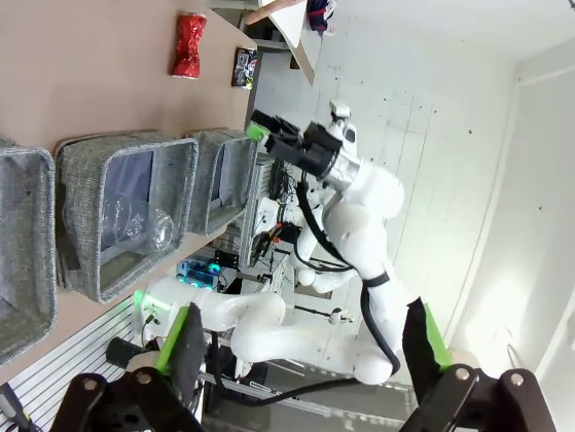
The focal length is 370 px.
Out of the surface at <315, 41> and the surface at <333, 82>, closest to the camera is the surface at <315, 41>.
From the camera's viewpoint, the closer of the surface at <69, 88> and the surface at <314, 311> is the surface at <69, 88>.
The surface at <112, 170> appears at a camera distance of 0.5m.
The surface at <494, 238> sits 3.1m from the camera.
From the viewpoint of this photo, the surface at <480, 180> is 3.3m away.
